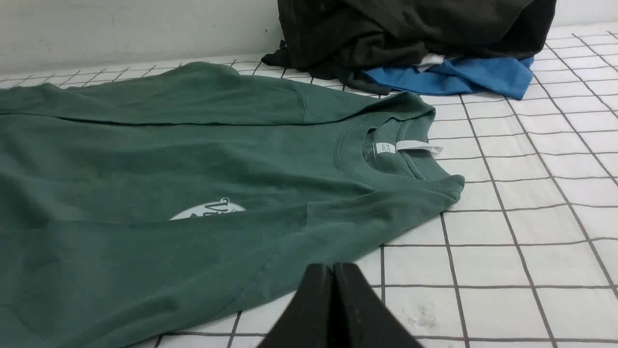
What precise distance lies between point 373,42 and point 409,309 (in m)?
0.431

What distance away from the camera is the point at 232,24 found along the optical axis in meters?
0.764

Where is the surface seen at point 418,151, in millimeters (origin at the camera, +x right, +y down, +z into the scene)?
(103, -31, 447)

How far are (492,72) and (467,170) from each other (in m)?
0.218

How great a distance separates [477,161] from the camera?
1.422 ft

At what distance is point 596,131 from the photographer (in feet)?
1.507

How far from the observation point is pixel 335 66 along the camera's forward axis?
655 mm

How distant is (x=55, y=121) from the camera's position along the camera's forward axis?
0.568 m

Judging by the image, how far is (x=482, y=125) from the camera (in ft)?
1.616

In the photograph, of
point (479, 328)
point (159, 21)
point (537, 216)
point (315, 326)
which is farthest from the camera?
point (159, 21)

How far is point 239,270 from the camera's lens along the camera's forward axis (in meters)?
0.332

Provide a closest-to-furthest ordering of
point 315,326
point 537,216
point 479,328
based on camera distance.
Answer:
1. point 315,326
2. point 479,328
3. point 537,216

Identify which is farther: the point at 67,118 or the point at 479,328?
the point at 67,118

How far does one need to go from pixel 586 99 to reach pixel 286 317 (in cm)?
55.6

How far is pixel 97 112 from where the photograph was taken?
602 mm

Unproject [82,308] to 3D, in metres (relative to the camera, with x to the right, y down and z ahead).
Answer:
(-0.169, 0.091, 0.317)

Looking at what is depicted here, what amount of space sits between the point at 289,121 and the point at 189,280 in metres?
0.264

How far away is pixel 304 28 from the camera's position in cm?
66.8

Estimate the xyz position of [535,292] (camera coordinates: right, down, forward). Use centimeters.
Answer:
(14.6, 7.4, 29.7)

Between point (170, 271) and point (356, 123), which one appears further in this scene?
point (356, 123)

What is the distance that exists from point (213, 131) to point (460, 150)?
0.285 metres

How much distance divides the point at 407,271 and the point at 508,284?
6.8 cm

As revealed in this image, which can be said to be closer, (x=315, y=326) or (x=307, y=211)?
(x=315, y=326)
